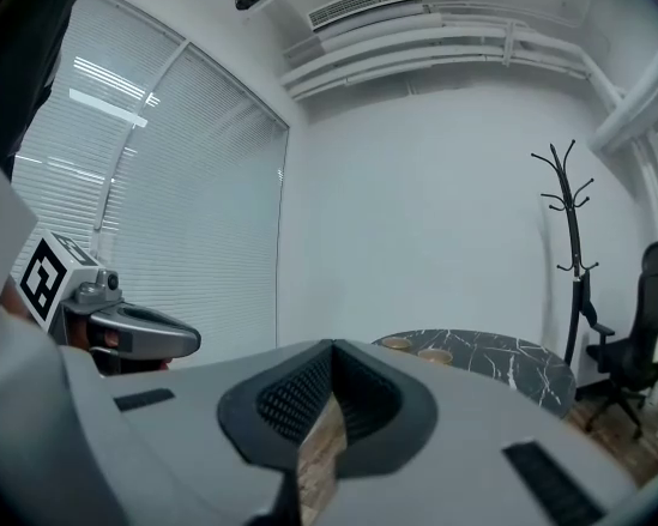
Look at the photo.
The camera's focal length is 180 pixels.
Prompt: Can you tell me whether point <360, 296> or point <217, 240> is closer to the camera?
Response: point <217, 240>

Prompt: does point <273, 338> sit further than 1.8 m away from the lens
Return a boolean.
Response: false

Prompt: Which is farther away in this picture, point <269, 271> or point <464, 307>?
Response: point <269, 271>

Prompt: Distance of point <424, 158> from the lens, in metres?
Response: 1.16 m

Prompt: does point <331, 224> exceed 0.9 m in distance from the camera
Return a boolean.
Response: true

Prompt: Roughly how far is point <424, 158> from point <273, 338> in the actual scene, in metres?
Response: 1.83 m

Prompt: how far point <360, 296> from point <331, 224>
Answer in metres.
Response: 0.64 m

